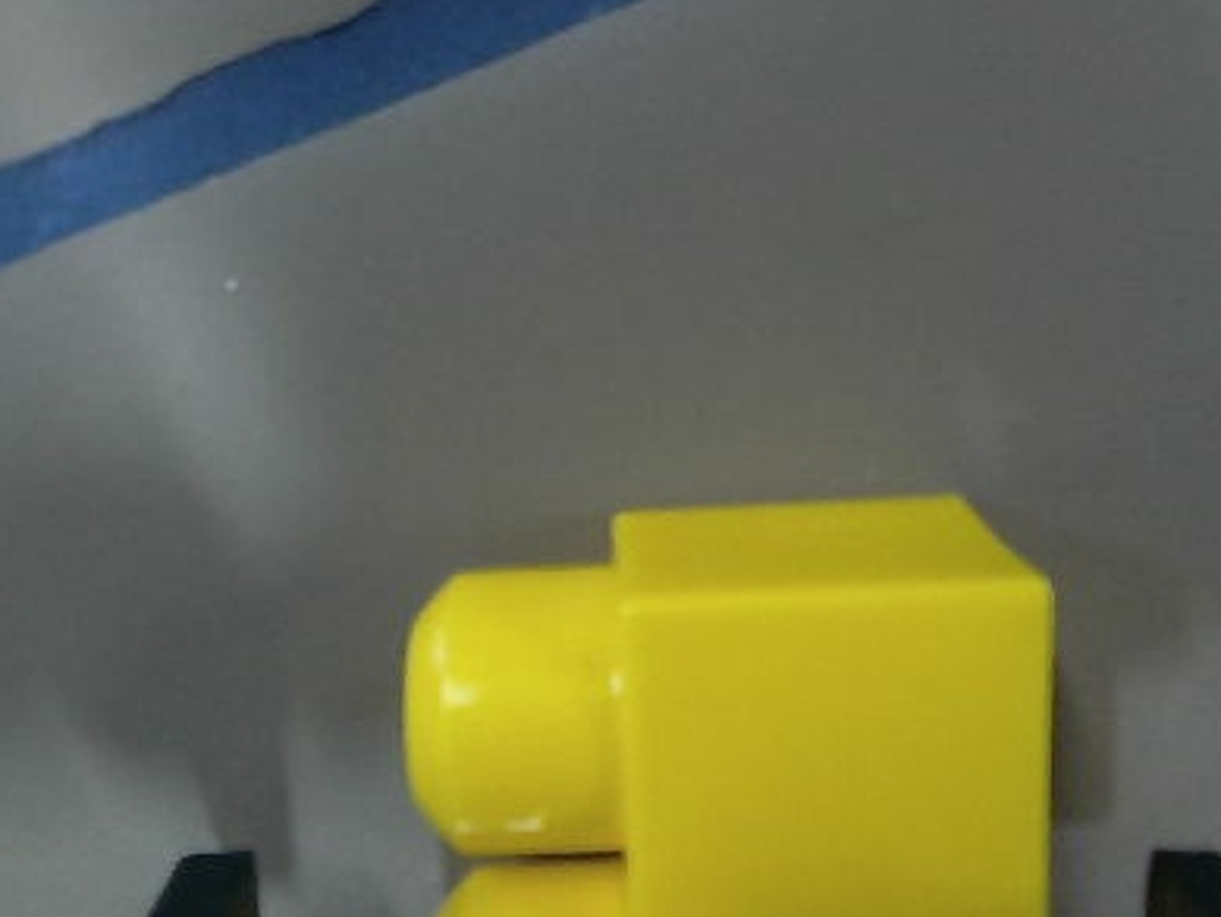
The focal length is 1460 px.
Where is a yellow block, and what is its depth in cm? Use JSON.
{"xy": [783, 711], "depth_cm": 13.1}
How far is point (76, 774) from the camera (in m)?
0.160
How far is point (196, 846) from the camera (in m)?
0.162
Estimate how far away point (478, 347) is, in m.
0.155
